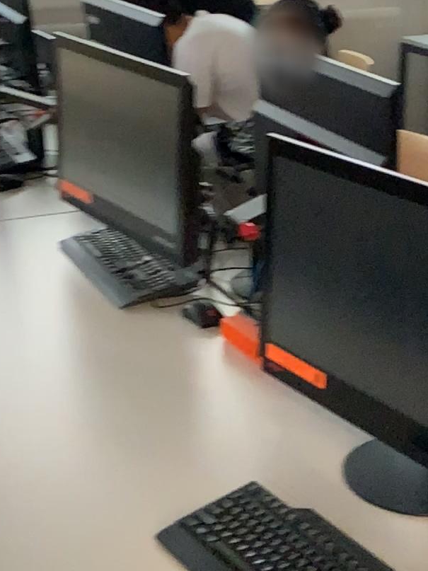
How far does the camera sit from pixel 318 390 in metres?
1.88

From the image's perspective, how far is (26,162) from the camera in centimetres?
327

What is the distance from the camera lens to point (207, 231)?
2371 millimetres

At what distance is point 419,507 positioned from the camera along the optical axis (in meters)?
1.59

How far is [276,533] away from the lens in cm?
149

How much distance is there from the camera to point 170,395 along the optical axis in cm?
195

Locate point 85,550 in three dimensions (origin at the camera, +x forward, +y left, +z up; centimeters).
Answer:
(152, 17, -35)

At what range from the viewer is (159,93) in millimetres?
2371

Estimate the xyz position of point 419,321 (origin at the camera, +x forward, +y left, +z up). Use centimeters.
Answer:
(150, -28, -5)

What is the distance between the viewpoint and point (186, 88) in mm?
2287

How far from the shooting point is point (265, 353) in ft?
6.62

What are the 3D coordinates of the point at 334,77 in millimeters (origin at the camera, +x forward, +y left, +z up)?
(2339, -251, 433)
